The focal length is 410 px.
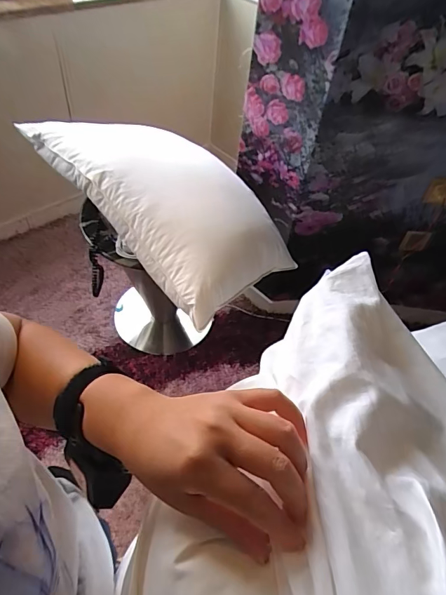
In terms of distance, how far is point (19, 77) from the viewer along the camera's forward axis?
4.610 feet

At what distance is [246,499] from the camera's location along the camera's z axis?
0.234m

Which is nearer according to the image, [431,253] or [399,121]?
[399,121]

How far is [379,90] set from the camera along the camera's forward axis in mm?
1066

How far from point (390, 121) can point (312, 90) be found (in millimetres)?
231

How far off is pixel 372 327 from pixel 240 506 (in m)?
0.179

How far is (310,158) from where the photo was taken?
1.183 meters

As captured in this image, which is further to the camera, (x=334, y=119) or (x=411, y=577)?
(x=334, y=119)

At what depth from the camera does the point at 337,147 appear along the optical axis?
3.796ft

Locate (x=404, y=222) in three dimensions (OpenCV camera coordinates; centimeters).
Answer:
(59.4, -24.7, 136.8)

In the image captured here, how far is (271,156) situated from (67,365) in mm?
1063

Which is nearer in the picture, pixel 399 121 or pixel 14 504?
pixel 14 504

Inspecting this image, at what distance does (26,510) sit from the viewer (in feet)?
0.765

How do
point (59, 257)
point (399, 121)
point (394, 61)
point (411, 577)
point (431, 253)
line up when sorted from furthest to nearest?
point (59, 257) → point (431, 253) → point (399, 121) → point (394, 61) → point (411, 577)

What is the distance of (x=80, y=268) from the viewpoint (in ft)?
5.658

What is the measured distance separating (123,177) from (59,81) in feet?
2.378

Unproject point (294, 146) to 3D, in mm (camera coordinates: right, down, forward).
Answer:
(204, -434, 1193)

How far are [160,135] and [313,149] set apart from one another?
44.6cm

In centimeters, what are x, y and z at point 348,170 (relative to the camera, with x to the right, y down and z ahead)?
(37.1, -37.4, 123.0)

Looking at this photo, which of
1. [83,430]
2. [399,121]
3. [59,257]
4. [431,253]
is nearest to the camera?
[83,430]

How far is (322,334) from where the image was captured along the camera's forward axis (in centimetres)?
33.7

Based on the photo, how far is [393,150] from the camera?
46.76 inches

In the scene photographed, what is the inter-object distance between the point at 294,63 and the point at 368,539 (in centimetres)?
113.1
